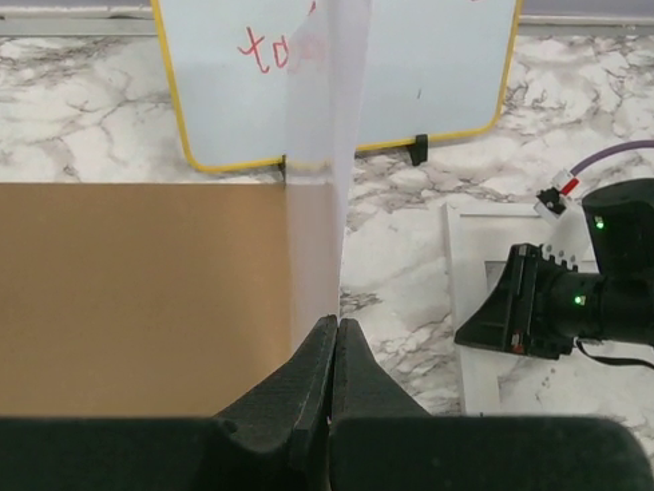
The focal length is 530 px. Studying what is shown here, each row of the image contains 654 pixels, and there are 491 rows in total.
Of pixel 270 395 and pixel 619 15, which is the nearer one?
pixel 270 395

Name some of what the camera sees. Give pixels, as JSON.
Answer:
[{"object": "sheet", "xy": [325, 138]}]

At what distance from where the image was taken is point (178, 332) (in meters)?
0.516

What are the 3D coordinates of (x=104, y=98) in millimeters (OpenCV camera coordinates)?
(-234, -155, 574)

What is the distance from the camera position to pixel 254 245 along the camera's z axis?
551mm

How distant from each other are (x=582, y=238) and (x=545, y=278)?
0.070 m

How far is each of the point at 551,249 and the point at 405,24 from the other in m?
0.253

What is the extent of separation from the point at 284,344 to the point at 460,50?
349 millimetres

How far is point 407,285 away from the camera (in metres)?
0.564

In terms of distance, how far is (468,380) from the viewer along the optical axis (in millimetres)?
529

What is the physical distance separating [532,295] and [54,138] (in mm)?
492

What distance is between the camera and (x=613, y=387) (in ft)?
1.858

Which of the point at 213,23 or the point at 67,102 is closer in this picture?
the point at 213,23

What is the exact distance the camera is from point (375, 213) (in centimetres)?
58.2

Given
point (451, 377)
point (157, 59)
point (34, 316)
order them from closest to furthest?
point (34, 316)
point (451, 377)
point (157, 59)

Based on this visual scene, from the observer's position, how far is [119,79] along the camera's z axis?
58.2cm

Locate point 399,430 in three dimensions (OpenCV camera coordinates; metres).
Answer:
(0.005, 0.012, 0.033)

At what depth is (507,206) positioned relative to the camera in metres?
0.608
